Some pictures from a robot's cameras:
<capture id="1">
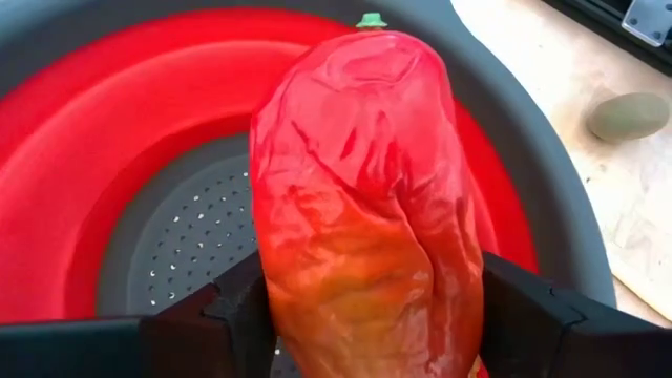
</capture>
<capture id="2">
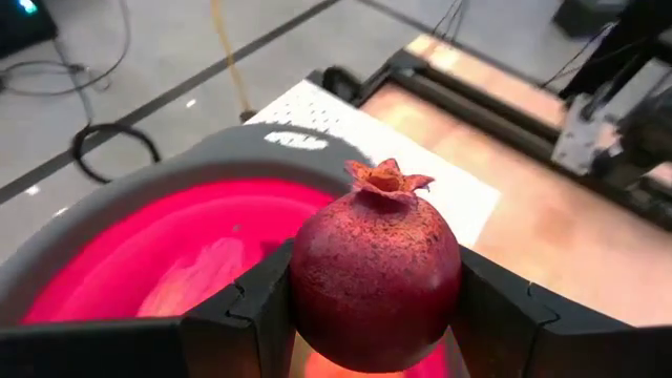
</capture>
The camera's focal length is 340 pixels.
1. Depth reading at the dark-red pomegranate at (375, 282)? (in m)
0.077
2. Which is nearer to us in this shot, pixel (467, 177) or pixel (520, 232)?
pixel (467, 177)
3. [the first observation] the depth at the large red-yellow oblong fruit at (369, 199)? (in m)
0.071
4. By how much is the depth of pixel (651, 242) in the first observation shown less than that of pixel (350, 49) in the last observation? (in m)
1.813
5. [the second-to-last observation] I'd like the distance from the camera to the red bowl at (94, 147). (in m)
0.125
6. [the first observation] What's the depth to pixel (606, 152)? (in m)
0.367
